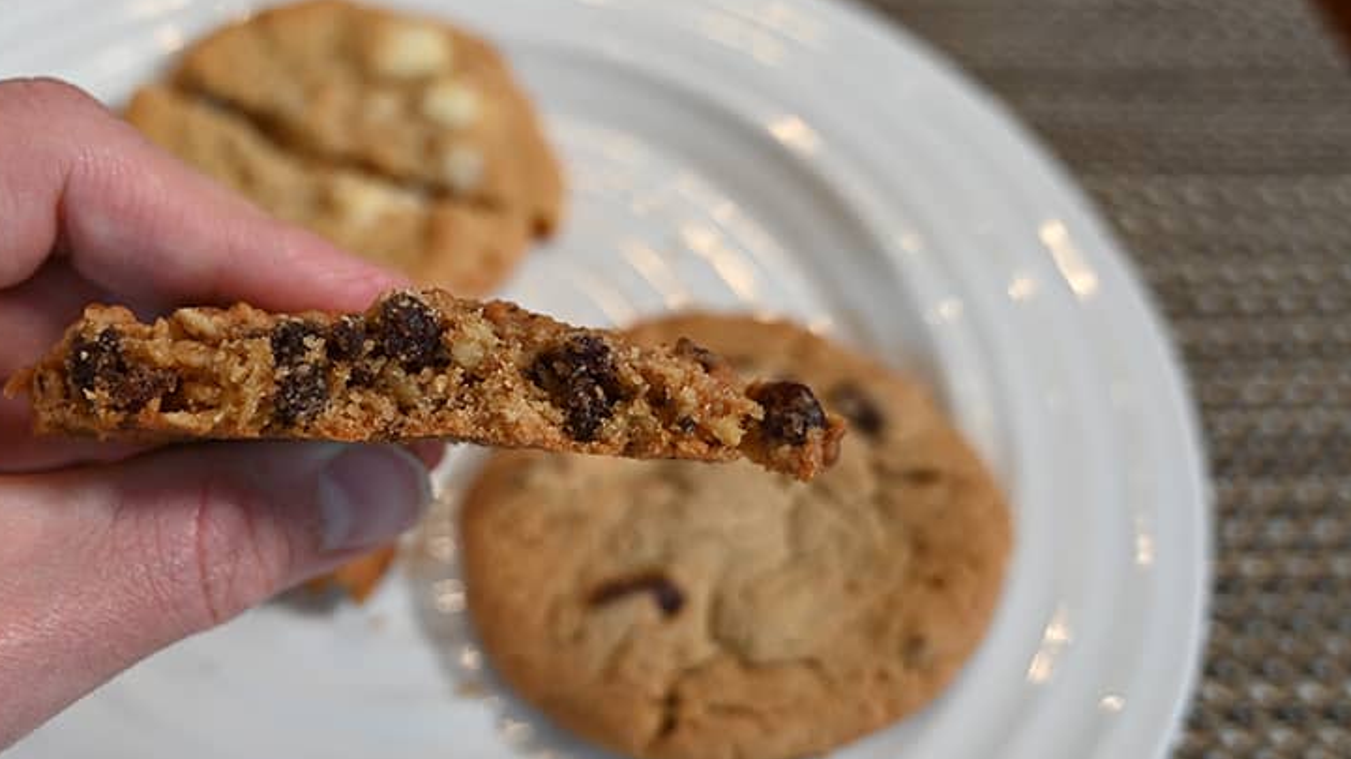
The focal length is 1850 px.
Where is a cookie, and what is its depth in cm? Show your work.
Pixel: (420, 385)
Edges: (23, 372), (840, 426)
Span in pixels = √((840 − 23)² + (426 − 372)²) = 819 px
Actual span ≈ 7.8 cm
Distance from the camera = focal length × actual span / span in pixels = 1850 × 7.8 / 819 = 17.6 cm
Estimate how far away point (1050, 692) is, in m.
0.233
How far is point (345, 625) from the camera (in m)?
0.248
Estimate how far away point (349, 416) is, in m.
0.174
